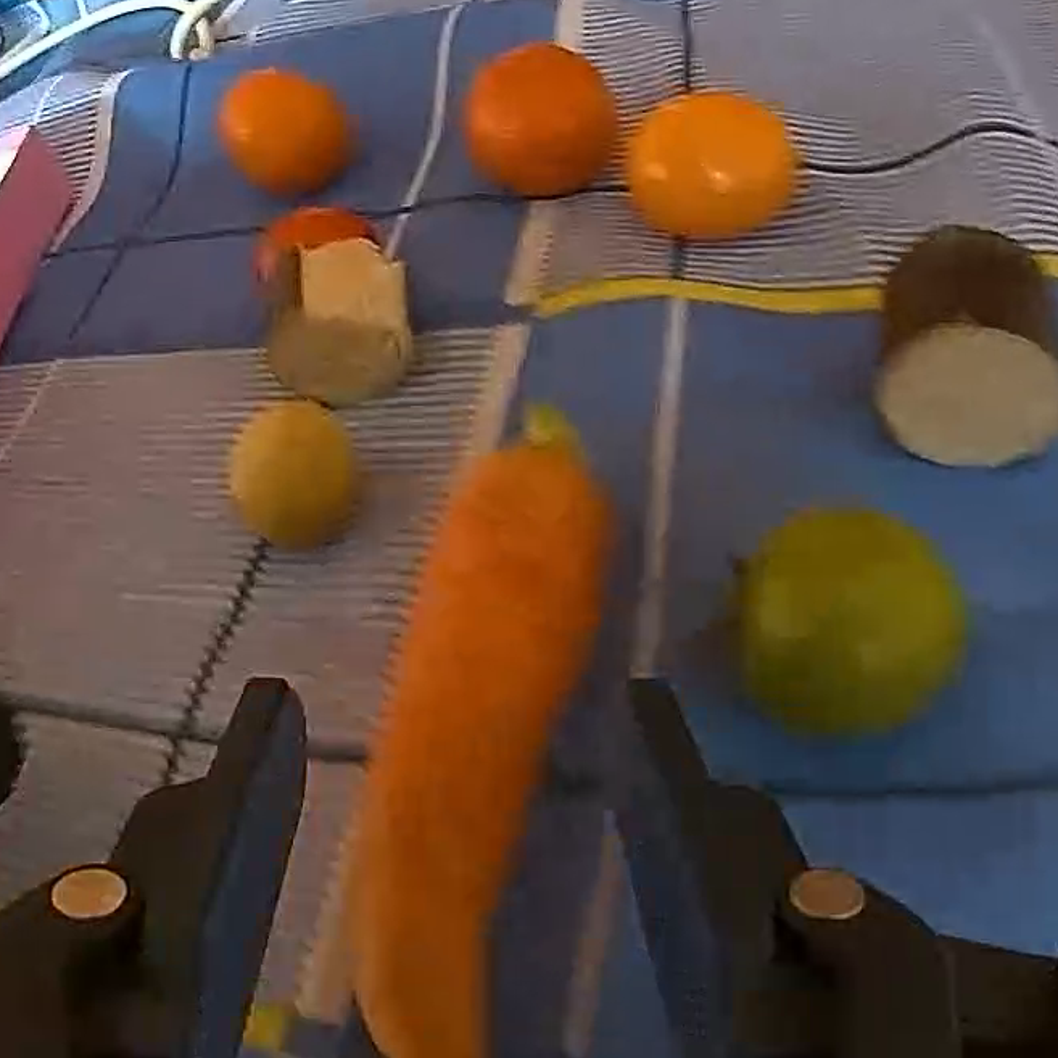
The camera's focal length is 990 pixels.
Seen from the camera, does reaching the yellowish fruit at x=292, y=474 from its left put the hand between the carrot and the yellowish fruit at x=292, y=474?
no
Knock the yellowish fruit at x=292, y=474 into the carrot: which way does the carrot go on camera, right or left?
right
